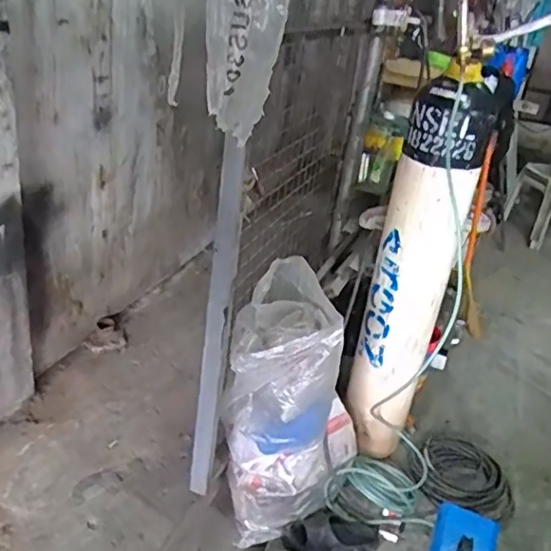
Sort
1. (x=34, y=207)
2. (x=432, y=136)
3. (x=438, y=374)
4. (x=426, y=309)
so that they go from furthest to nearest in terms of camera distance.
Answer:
1. (x=438, y=374)
2. (x=34, y=207)
3. (x=426, y=309)
4. (x=432, y=136)

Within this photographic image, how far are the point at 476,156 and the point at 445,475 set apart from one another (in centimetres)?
109.8

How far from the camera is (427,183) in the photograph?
1546 mm

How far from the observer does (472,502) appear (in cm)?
190.1

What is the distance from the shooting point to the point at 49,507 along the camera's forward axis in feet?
5.737

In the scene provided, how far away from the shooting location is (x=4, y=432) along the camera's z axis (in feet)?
6.686

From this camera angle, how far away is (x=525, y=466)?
210.8 centimetres

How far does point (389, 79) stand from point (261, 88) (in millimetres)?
1717

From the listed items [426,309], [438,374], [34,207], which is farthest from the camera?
[438,374]

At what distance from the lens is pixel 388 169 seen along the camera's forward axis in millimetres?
1955

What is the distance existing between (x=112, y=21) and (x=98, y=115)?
1.094ft

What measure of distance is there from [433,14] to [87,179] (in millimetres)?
1510

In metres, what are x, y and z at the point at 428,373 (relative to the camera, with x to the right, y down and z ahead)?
(0.656, 0.420, 2.510)

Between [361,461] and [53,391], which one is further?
[53,391]

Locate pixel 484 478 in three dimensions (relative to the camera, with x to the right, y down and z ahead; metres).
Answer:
(0.706, 0.687, 1.988)

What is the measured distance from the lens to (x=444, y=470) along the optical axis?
6.551ft

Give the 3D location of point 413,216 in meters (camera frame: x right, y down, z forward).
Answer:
(0.376, -0.162, 1.599)

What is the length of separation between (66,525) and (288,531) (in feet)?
2.139

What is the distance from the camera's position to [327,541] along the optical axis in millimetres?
1711

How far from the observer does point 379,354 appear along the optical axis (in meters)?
1.819

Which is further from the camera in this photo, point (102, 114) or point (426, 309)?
point (102, 114)

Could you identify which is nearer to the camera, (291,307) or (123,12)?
(291,307)

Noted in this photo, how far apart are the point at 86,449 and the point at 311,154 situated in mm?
1280
